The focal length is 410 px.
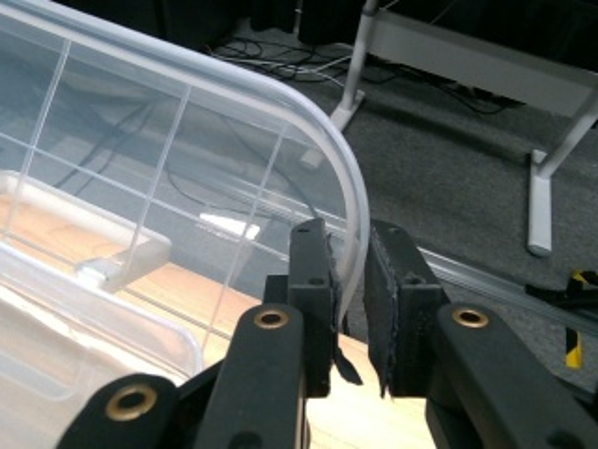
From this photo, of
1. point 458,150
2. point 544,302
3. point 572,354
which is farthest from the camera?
point 458,150

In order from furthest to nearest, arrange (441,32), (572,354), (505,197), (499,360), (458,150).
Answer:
(458,150), (505,197), (441,32), (572,354), (499,360)

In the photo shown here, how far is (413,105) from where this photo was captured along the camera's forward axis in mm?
1643

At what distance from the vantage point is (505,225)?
1300 mm

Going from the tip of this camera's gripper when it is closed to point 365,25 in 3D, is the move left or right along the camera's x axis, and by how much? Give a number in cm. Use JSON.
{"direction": "right", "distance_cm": 19.9}

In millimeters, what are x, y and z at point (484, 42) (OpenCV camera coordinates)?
(574, -562, 1227)

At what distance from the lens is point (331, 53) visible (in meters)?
1.79

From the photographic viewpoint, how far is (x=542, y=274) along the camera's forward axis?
1.20m

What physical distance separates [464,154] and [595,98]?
431 mm

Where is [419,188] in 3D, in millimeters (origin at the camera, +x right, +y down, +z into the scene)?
(408, -123, 1361)

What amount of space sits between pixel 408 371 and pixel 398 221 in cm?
121.5

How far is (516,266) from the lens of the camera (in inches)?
47.43

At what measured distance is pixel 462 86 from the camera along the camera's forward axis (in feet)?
5.63

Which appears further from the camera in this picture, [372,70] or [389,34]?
[372,70]

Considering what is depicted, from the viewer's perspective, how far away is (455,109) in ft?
5.45

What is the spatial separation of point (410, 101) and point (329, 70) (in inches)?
14.34

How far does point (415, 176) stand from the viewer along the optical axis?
1392 millimetres

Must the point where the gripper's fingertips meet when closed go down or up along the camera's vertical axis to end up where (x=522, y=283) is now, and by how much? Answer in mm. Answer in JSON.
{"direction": "down", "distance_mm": 166}

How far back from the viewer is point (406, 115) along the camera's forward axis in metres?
1.60

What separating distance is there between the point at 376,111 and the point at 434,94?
31.4cm

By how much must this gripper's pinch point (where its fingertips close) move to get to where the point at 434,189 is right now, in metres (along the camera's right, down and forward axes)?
(0.448, -0.124, 1.252)

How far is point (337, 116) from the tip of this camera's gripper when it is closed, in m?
1.44

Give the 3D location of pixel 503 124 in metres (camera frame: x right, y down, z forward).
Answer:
(0.839, -0.410, 1.631)

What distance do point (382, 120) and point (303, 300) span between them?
1.57m

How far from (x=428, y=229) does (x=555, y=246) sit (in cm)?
42.0

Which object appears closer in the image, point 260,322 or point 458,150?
point 260,322

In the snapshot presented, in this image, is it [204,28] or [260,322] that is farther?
[204,28]
